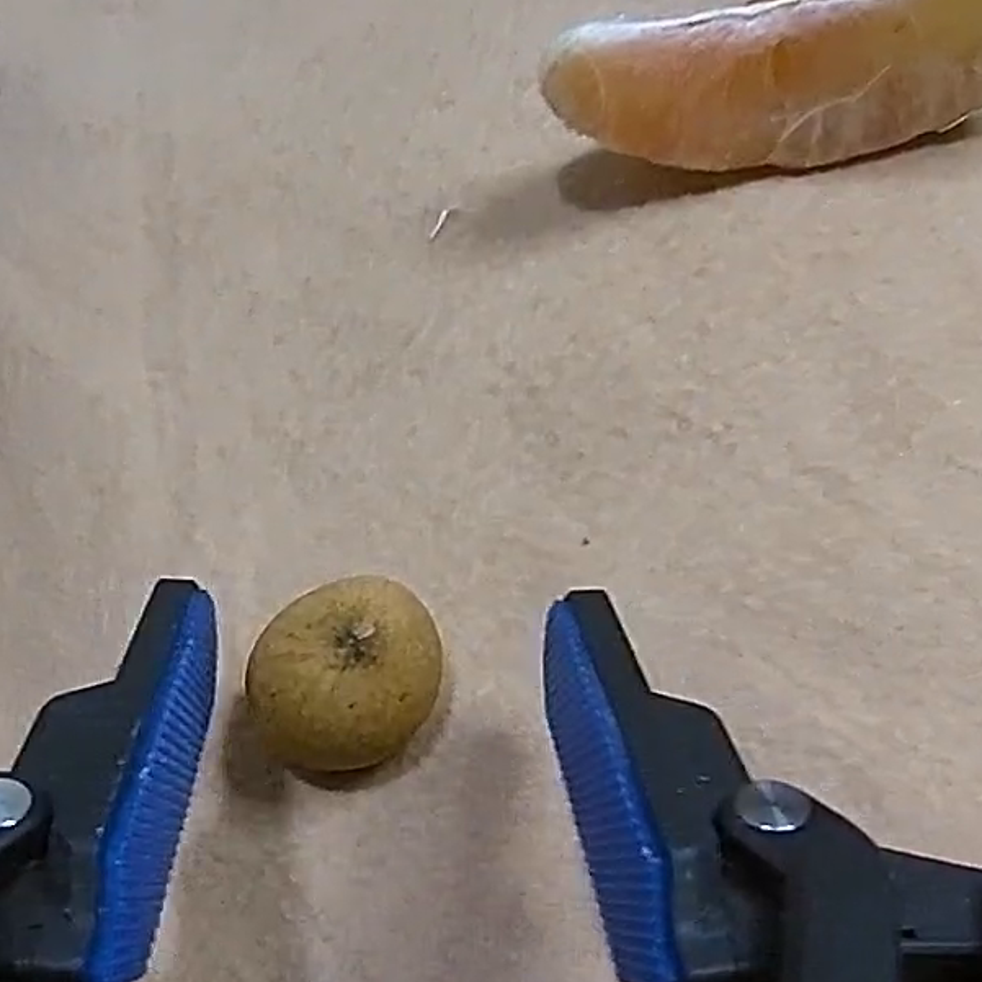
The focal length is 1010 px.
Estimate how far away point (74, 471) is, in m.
0.181
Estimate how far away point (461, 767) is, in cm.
13.3
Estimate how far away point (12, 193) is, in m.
0.240
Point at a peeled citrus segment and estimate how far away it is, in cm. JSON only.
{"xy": [857, 67], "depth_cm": 17.1}
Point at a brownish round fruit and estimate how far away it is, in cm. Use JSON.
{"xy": [348, 665], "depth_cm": 12.4}
